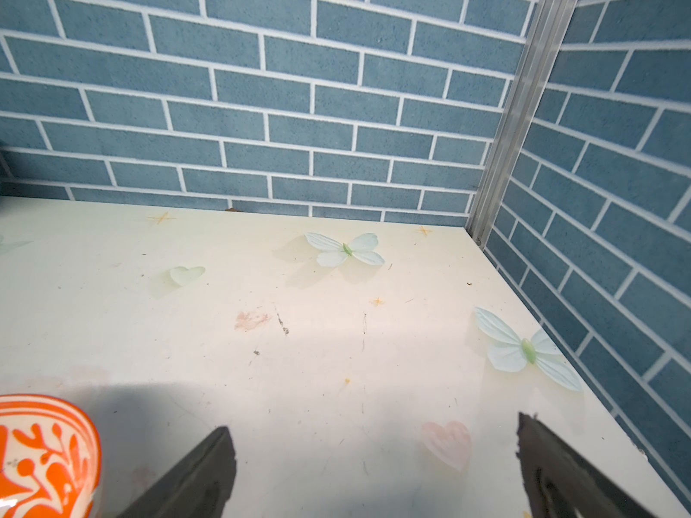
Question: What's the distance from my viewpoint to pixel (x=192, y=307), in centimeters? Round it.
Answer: 30 centimeters

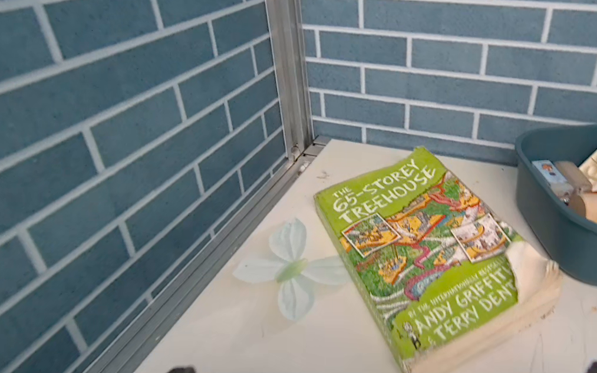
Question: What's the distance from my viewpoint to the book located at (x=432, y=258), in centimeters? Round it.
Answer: 30 centimeters

